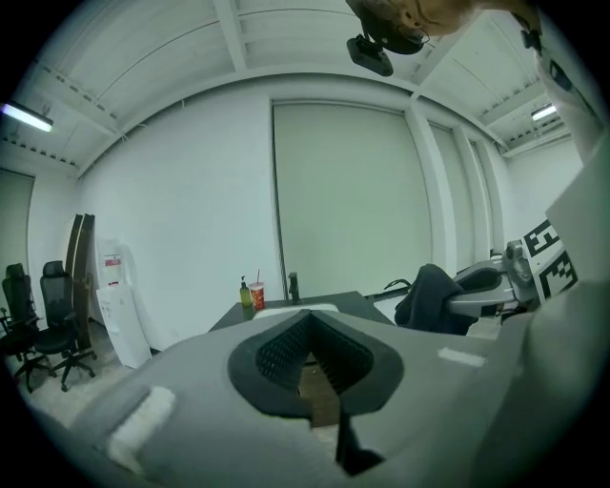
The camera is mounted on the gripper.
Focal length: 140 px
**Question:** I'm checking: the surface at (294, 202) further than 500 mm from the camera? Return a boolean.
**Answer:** true

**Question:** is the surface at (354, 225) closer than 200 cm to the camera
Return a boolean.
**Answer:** true

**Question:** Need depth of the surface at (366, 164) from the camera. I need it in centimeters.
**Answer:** Its depth is about 116.1 cm.

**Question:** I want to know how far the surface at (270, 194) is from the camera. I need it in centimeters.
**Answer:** I'd say 96.4 cm.

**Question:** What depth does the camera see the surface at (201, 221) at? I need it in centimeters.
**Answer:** 93.1 cm, roughly.

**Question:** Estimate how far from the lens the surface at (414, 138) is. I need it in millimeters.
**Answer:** It's roughly 1150 mm from the lens.

